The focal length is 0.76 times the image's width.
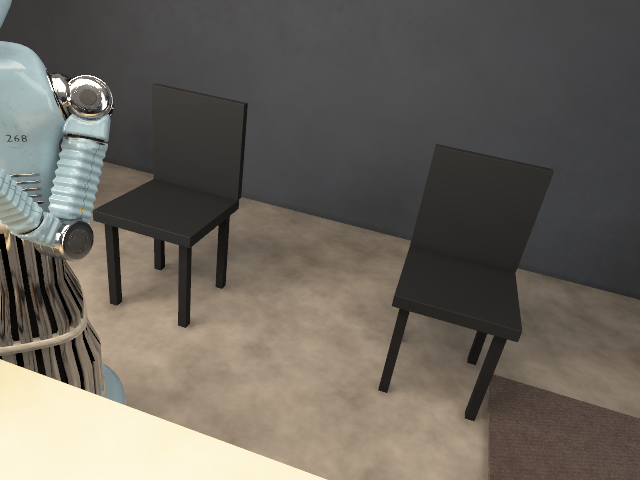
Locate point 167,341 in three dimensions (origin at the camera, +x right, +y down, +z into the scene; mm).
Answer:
(-664, 442, 2139)

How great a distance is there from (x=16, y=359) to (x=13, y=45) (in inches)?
29.48

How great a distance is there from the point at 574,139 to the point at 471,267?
129.1 centimetres

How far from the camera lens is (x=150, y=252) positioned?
276.3cm

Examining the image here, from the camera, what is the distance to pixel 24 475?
74.3 cm

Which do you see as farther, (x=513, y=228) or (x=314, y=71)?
(x=314, y=71)

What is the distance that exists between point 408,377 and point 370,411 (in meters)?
0.288

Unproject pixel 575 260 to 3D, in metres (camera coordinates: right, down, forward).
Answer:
(1.609, 0.129, 3.095)

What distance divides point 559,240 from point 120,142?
10.403ft

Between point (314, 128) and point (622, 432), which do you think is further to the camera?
point (314, 128)

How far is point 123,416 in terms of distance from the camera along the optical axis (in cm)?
86.3

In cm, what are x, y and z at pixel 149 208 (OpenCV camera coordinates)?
(-74.8, -13.8, 215.5)

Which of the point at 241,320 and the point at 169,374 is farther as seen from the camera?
the point at 241,320

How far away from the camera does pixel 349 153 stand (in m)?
3.239

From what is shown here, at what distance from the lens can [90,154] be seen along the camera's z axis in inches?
42.81

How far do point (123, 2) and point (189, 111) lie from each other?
1598 mm

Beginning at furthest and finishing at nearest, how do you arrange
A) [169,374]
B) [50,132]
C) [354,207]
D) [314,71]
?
[354,207], [314,71], [169,374], [50,132]

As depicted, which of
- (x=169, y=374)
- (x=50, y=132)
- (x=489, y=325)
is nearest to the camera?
(x=50, y=132)

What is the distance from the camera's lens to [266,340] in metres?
2.237

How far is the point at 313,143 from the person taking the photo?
328.4cm

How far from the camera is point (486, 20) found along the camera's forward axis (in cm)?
270.1

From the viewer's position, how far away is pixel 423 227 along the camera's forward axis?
2138mm

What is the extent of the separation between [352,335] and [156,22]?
96.08 inches
